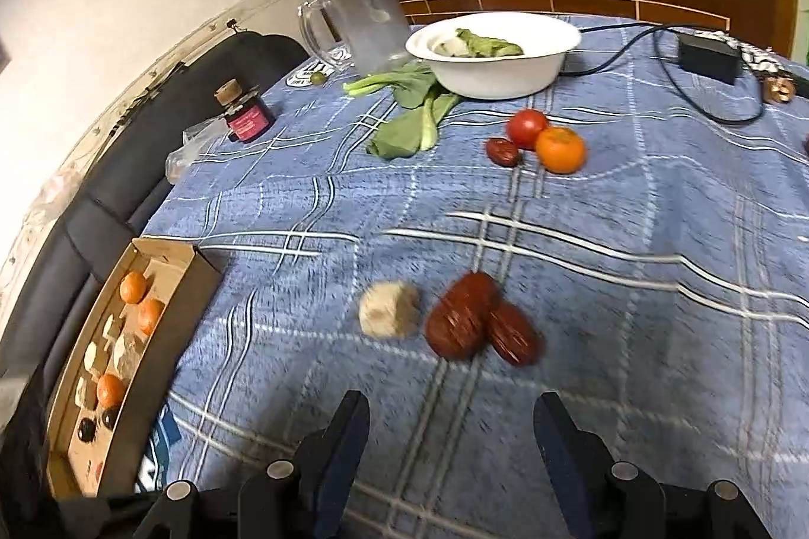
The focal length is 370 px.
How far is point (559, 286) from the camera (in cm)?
17.6
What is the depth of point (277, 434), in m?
0.174
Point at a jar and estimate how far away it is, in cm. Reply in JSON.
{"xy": [247, 114], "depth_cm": 37.1}
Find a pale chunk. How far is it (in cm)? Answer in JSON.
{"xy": [389, 309], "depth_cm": 16.6}
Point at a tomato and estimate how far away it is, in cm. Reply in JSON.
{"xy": [527, 127], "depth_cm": 21.9}
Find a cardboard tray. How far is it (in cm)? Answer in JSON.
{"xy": [152, 262], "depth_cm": 32.3}
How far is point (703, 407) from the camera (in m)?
0.125
